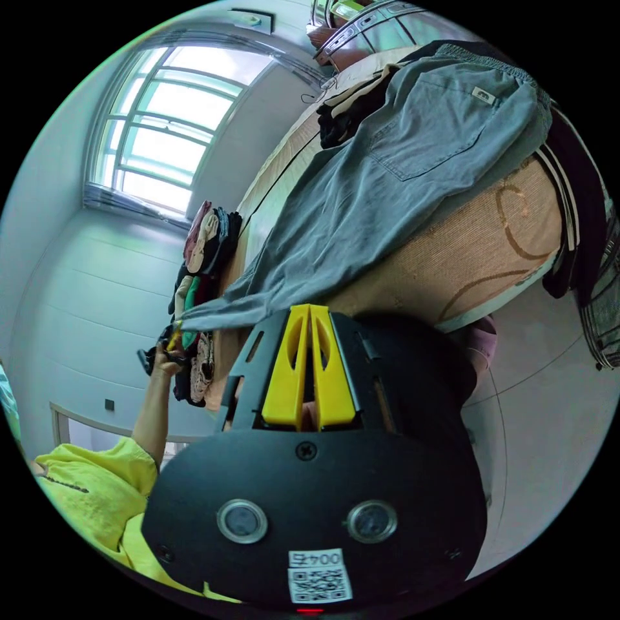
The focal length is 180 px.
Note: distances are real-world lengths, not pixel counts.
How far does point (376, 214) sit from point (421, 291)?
0.112 metres

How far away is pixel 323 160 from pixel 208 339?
90.6 centimetres

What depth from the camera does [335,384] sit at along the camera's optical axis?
7.1cm

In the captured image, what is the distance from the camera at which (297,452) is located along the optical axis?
0.149 ft

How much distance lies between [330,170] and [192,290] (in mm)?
1027

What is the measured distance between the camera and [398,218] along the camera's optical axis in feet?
0.568

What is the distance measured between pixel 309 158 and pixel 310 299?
0.579 metres

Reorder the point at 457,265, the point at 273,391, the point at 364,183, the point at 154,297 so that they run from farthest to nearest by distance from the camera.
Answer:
the point at 154,297, the point at 364,183, the point at 457,265, the point at 273,391

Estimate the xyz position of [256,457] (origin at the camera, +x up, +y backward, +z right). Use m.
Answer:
(-0.042, -0.043, -0.017)

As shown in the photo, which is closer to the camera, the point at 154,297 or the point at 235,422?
the point at 235,422

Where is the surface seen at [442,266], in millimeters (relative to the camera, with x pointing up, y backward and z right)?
(56, -172, 147)

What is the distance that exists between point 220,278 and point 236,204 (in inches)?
65.22

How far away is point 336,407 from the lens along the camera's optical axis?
0.207 ft

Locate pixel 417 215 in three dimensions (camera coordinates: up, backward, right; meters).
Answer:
(0.098, -0.145, 0.103)

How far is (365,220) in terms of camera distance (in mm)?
213

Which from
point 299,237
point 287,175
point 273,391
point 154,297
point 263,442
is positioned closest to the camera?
point 263,442

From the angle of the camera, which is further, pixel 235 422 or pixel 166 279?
pixel 166 279

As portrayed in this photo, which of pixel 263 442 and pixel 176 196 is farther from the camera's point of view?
pixel 176 196

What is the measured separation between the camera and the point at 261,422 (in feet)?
0.199

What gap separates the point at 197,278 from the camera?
1.021 m

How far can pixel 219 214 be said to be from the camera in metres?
1.001

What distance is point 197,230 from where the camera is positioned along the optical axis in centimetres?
85.9
